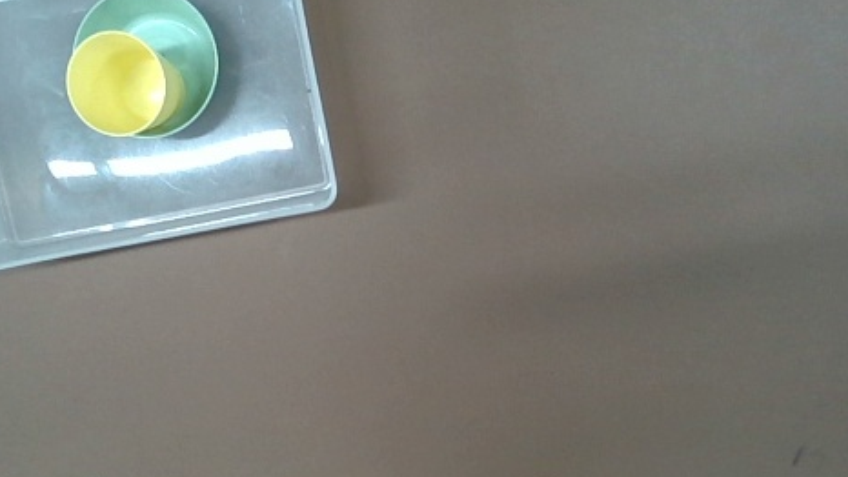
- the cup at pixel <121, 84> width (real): 7.3 cm.
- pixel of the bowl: <186, 44>
